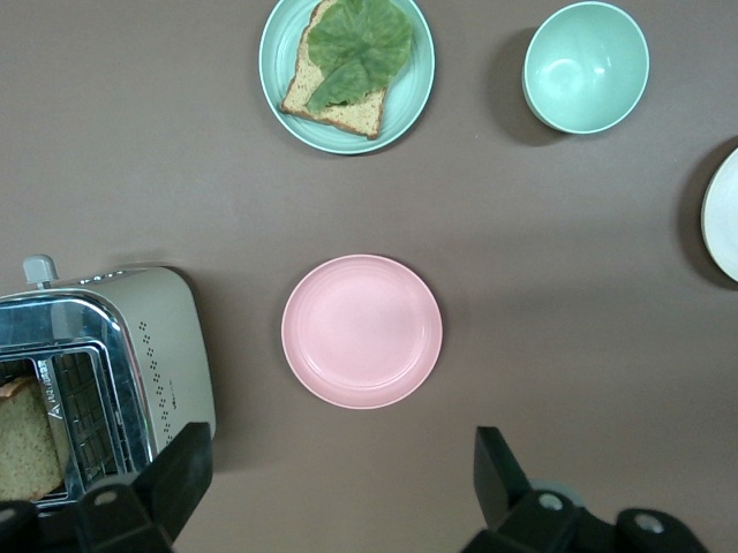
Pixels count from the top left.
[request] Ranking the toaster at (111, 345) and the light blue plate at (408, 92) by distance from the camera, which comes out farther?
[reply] The light blue plate
